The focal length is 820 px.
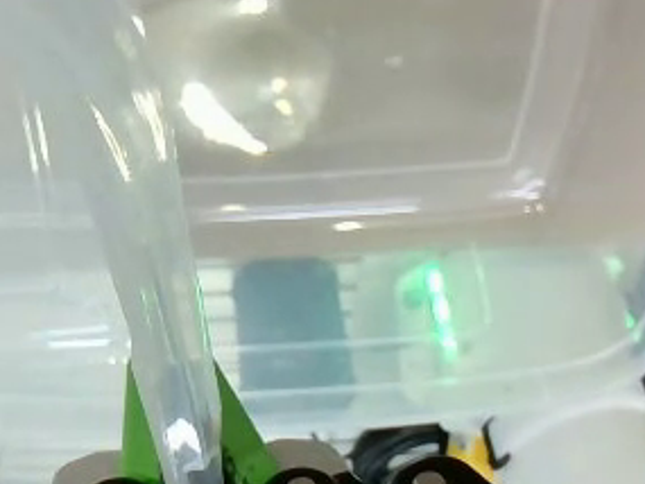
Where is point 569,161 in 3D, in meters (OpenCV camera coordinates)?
(0.117, -0.037, 0.377)

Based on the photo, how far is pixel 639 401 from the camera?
47.0cm

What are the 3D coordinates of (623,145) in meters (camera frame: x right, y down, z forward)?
(0.145, -0.044, 0.375)

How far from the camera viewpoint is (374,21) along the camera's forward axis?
313mm

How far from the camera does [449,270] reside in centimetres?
38.6

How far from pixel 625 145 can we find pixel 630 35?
0.197 feet

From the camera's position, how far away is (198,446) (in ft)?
0.373

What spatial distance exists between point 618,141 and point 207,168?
193 mm

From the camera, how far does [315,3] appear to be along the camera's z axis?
304 millimetres

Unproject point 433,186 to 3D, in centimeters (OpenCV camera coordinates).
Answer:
(5.1, -2.5, 37.5)

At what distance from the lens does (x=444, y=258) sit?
1.285 feet

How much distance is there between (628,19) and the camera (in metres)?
0.327

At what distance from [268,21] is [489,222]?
15.4 cm

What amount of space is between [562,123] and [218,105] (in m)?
0.155

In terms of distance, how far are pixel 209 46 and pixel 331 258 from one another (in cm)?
12.5

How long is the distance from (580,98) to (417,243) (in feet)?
0.339

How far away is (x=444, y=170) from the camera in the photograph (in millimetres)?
369

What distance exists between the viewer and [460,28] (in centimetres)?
32.1

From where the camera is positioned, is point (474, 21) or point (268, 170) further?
point (268, 170)
